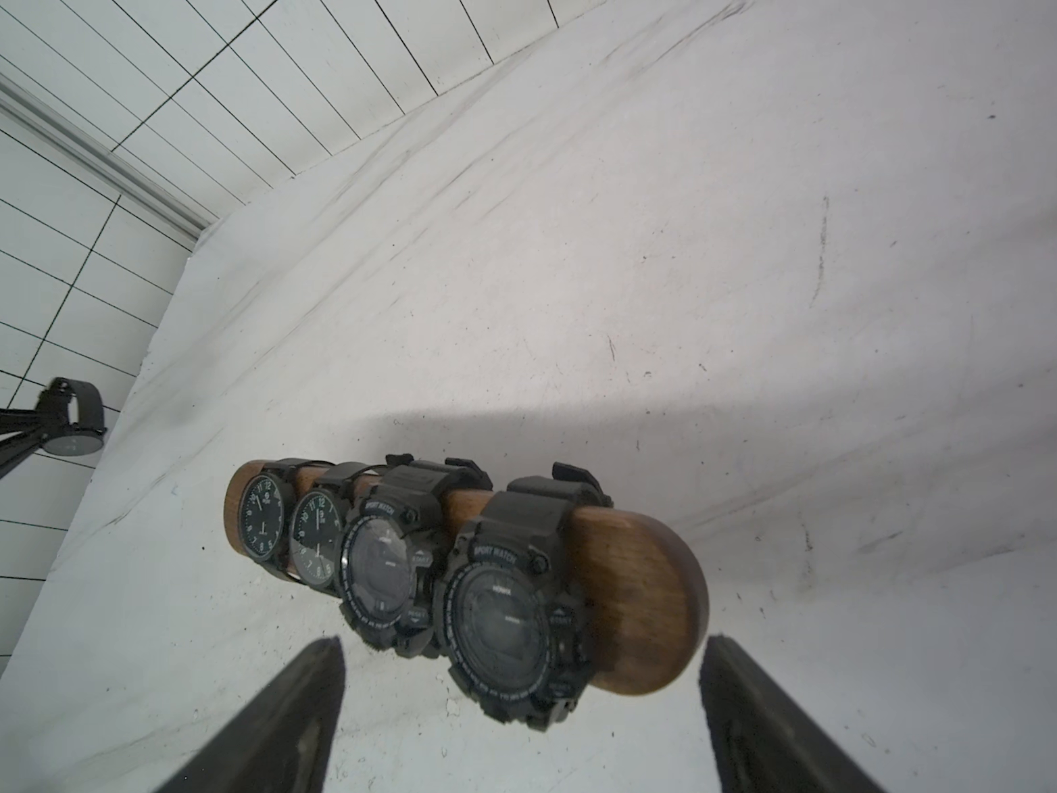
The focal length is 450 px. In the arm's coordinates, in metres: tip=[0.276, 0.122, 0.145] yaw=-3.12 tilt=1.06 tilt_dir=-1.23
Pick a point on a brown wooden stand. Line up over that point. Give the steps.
Brown wooden stand: pixel (639, 572)
Going straight down, the gripper lands at: (603, 669)
Error right in the picture: about 0.015 m
Error up in the picture: about 0.024 m
Picture right, in the arm's axes = (cos(yaw), sin(yaw)) = (cos(-3.12), sin(-3.12)) = (-1.000, -0.022)
Picture up, in the arm's axes = (-sin(yaw), cos(yaw)) = (0.022, -1.000)
Move = error right * picture right + error up * picture up = 0.015 * (-1.000, -0.022) + 0.024 * (0.022, -1.000) = (-0.014, -0.024) m
Goal = tip + move = (0.276, 0.122) + (-0.014, -0.024) = (0.262, 0.098) m
Length of the move = sqrt((-0.014)^2 + (-0.024)^2) = 0.028 m
Lined up to begin with (within 0.02 m)? 0.028 >= 0.02, so no
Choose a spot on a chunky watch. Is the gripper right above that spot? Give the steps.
Chunky watch: pixel (269, 491)
Going straight down, the gripper lands at: (603, 669)
Error right in the picture: about -0.168 m
Error up in the picture: about 0.075 m
Picture right, in the arm's axes = (cos(yaw), sin(yaw)) = (cos(-3.12), sin(-3.12)) = (-1.000, -0.022)
Picture up, in the arm's axes = (-sin(yaw), cos(yaw)) = (0.022, -1.000)
Move = error right * picture right + error up * picture up = -0.168 * (-1.000, -0.022) + 0.075 * (0.022, -1.000) = (0.170, -0.071) m
Goal = tip + move = (0.276, 0.122) + (0.170, -0.071) = (0.446, 0.051) m
Length of the move = sqrt(0.170^2 + (-0.071)^2) = 0.184 m
Lined up (within 0.02 m)? 0.184 >= 0.02, so no
